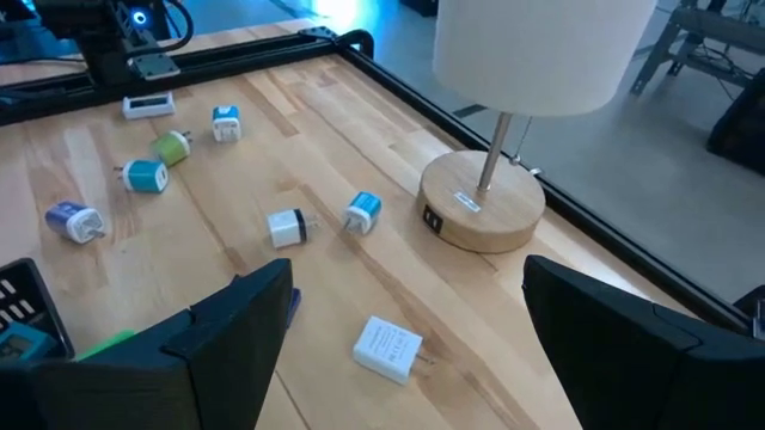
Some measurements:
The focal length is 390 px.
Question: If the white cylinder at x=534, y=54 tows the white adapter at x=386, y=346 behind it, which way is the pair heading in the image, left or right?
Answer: right

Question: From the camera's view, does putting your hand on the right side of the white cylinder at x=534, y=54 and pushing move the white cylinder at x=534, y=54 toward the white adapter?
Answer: yes

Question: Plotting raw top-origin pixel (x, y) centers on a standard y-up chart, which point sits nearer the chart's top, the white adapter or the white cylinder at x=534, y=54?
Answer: the white adapter

